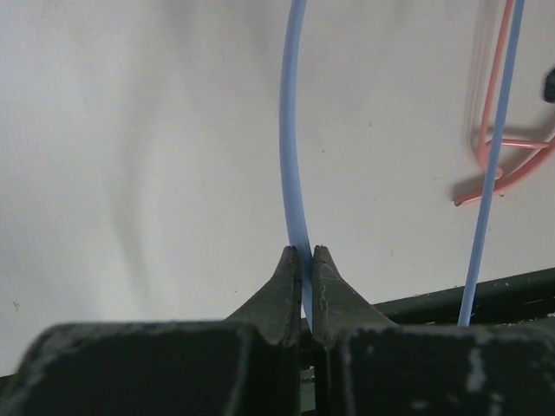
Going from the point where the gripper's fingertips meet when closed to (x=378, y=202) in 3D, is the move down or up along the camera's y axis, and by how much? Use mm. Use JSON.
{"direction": "up", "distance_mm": 22}

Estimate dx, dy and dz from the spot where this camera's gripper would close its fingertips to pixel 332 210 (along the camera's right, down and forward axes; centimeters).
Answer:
(2.7, -1.7, 11.7)

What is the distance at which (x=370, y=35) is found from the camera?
0.242 metres

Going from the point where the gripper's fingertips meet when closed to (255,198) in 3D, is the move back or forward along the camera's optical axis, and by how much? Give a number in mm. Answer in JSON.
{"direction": "forward", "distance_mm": 112}

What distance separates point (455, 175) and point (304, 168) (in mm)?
113

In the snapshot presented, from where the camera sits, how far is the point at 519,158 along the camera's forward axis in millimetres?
265

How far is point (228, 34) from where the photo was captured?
23.8cm

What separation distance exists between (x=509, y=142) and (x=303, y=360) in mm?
256

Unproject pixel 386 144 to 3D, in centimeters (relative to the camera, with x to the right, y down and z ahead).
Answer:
(7.7, -4.5, 25.8)

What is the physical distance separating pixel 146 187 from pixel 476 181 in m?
0.236

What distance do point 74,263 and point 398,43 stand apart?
264 millimetres

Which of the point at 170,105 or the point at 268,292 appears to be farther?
the point at 170,105

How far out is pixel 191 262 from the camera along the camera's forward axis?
0.878 feet

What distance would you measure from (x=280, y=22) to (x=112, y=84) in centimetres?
11.2

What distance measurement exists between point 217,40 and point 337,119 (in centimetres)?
9.2

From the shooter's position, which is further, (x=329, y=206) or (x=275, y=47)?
(x=329, y=206)

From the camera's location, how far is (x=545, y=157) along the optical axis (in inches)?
10.33

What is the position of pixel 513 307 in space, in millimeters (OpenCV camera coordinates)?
(201, 85, 297)

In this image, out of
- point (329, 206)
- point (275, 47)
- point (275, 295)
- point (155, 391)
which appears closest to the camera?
point (155, 391)

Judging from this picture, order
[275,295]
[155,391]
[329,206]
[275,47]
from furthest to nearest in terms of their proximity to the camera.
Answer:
[329,206]
[275,47]
[275,295]
[155,391]

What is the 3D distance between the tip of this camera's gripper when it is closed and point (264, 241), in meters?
0.120

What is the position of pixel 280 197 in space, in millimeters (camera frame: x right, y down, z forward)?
(3, -8, 261)

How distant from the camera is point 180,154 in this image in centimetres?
25.2

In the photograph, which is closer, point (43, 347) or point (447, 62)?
point (43, 347)

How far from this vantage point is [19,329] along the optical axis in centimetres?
27.0

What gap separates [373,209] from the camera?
0.876 feet

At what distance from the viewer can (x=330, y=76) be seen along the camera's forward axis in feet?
0.808
